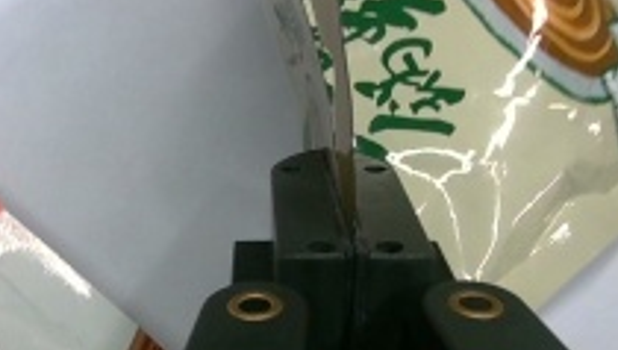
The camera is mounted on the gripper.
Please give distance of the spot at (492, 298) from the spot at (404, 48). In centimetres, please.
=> roughly 7.7 cm
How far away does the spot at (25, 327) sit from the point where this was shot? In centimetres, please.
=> roughly 10.9 cm
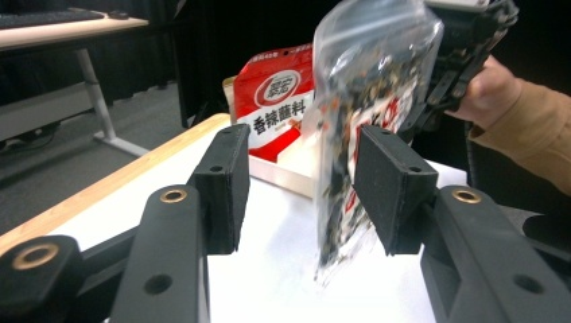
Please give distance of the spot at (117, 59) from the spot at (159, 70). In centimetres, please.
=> roughly 37.1 cm
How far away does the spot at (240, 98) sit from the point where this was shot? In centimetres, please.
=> roughly 42.3 cm
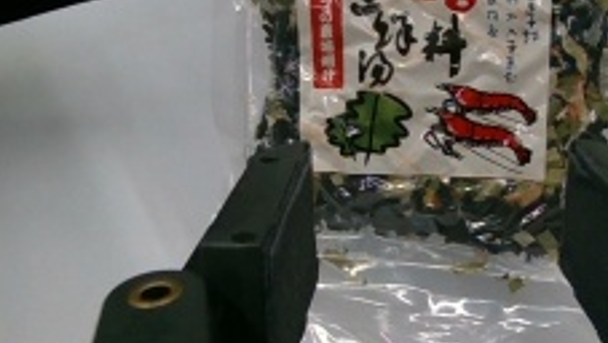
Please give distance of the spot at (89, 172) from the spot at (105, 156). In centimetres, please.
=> roughly 1.5 cm
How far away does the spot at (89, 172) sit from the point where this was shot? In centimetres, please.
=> roughly 36.3 cm
